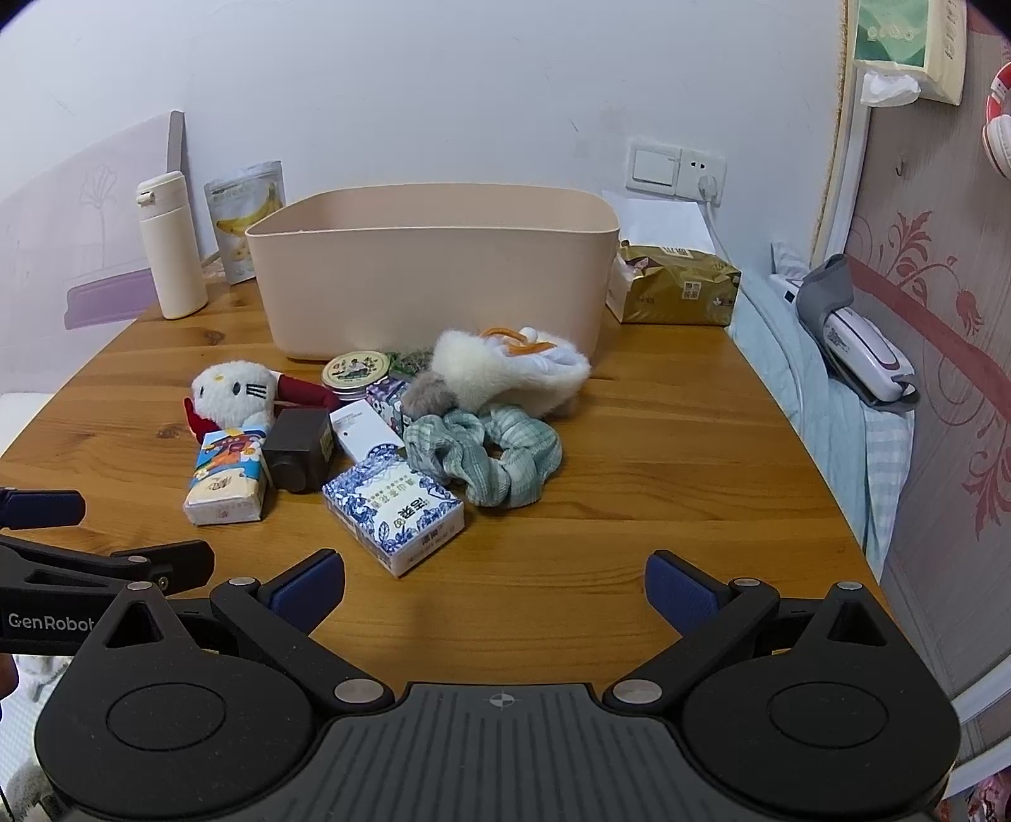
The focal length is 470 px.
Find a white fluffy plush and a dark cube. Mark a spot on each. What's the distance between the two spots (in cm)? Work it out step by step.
White fluffy plush: at (512, 370), depth ≈ 25.8 cm
Dark cube: at (297, 453), depth ≈ 24.3 cm
Offset across the image ≈ 12.6 cm
Depth offset = 25.8 - 24.3 = 1.5 cm
Straight-line distance = √(offset across the image² + depth offset²) = √(12.6² + 1.5²) = 12.7 cm
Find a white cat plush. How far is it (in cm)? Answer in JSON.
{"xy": [231, 392], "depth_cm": 27.2}
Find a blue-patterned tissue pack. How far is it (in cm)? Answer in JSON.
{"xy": [395, 506], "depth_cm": 22.5}
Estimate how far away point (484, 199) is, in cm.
44.8
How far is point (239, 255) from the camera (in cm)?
52.8
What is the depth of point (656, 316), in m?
0.445
